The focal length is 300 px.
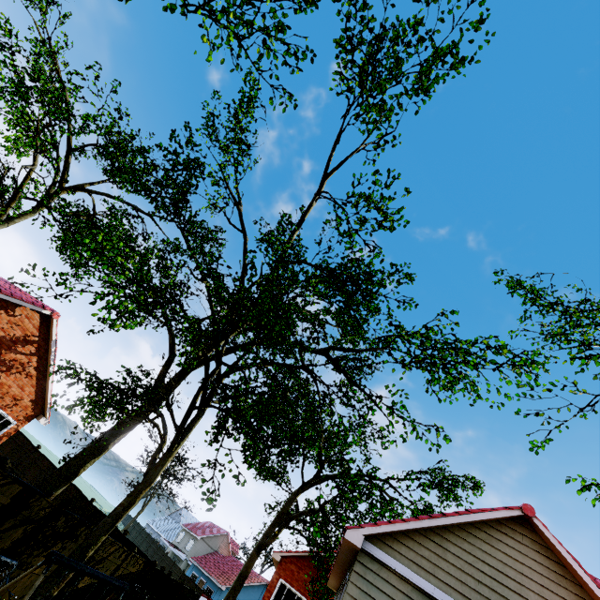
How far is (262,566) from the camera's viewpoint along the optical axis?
51.3m

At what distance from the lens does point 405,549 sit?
854cm

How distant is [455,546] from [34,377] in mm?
19696

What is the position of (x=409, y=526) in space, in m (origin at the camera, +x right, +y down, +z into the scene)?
(3.18, 6.59, 8.73)

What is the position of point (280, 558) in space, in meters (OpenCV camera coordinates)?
(-1.32, 17.69, 20.55)

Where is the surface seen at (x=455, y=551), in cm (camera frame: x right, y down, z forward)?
(440, 713, 850)

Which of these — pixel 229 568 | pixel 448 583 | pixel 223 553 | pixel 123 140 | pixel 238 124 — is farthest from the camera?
pixel 223 553

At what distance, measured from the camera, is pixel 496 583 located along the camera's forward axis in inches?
315

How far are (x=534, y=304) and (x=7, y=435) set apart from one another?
24.0 meters

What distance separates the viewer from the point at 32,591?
14.2ft

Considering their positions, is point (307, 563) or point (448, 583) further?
point (307, 563)

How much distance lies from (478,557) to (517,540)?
1.35 m

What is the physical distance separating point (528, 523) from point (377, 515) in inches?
300

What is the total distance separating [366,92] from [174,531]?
81.0m

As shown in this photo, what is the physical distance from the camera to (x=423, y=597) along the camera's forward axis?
307 inches

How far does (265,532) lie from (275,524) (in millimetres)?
741

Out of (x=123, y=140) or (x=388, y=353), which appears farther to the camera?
(x=123, y=140)

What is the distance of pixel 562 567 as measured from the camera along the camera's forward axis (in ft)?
27.1

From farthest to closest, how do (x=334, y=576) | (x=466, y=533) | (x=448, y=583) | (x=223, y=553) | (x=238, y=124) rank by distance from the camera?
1. (x=223, y=553)
2. (x=238, y=124)
3. (x=334, y=576)
4. (x=466, y=533)
5. (x=448, y=583)

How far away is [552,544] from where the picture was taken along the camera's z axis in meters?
8.46

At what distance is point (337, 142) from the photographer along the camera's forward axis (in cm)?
1516

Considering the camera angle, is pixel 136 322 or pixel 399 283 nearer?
pixel 136 322

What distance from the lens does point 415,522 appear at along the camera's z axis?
8805mm
